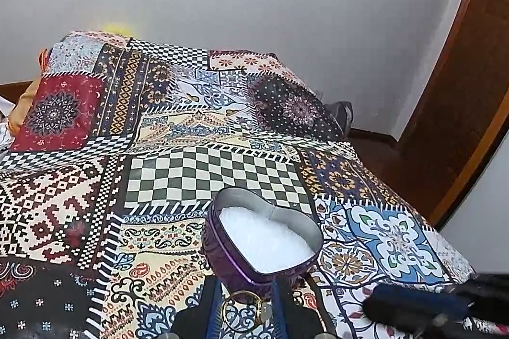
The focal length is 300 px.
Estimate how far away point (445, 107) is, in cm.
158.3
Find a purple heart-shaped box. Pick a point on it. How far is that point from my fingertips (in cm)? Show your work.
Where the fingertips would meet: at (247, 287), depth ~ 13.1 cm
Purple heart-shaped box: at (229, 264), depth ~ 20.6 cm
Forward = object depth - fingertip depth = 20.6 - 13.1 = 7.5 cm
Right of the fingertips ~ -1.3 cm
Down from the fingertips ~ 0.3 cm
Straight-line distance = sqrt(forward**2 + right**2 + down**2) = sqrt(7.5**2 + (-1.3)**2 + 0.3**2) = 7.6 cm
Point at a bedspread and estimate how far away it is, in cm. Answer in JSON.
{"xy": [73, 249], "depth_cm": 21.3}
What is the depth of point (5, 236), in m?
0.195
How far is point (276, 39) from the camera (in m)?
1.393
